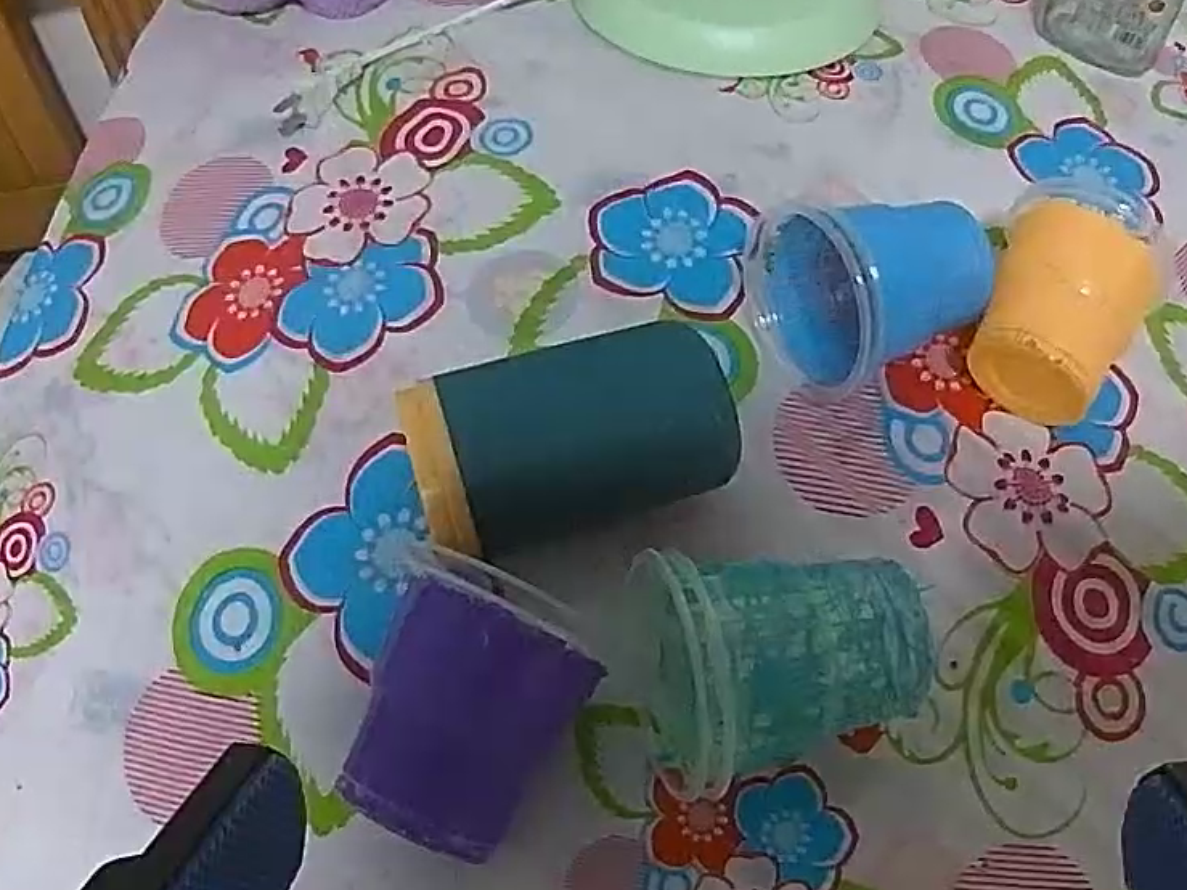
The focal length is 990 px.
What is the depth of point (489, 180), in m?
0.44
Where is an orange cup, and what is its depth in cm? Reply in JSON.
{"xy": [1060, 331], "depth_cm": 35.3}
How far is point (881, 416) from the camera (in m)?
0.39
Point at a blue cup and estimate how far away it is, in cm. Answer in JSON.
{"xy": [876, 299], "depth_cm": 34.2}
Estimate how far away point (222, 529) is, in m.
0.35
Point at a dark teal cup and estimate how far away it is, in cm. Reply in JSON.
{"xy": [579, 436], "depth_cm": 32.1}
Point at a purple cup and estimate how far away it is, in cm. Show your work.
Pixel: (466, 725)
Endpoints: (376, 661), (540, 763)
Size in the image = √((540 - 376)² + (763 - 661)²) = 193 px
Actual size ≈ 5.6 cm
Depth = focal length · actual size / size in the image = 990 · 5.6 / 193 = 28.7 cm
